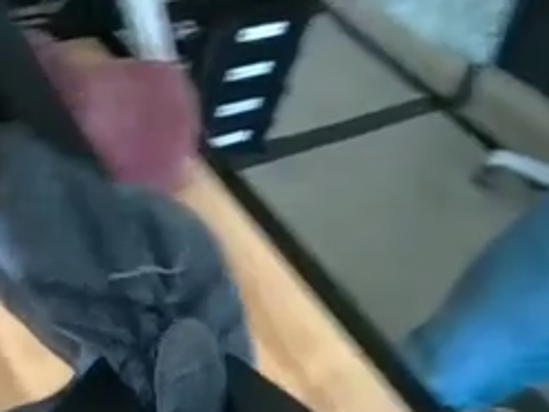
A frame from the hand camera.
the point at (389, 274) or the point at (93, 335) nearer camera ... point at (93, 335)
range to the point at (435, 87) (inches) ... 91.9
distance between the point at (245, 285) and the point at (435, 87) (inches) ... 78.9
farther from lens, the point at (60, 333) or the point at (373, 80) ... point at (373, 80)
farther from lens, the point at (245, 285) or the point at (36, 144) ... point at (245, 285)
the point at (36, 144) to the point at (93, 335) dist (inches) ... 1.1
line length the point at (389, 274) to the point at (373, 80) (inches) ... 31.2
